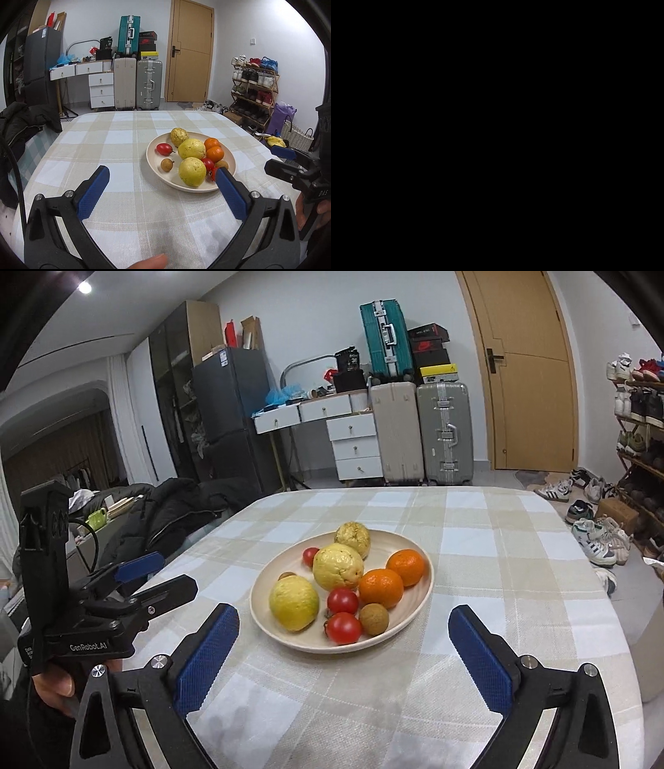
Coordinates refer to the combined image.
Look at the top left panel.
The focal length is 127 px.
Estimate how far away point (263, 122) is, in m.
1.393
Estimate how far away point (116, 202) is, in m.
0.203
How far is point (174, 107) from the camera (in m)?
2.312
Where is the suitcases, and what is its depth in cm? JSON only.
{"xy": [149, 82], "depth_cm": 176.1}
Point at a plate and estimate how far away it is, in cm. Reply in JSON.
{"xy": [231, 159], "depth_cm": 30.6}
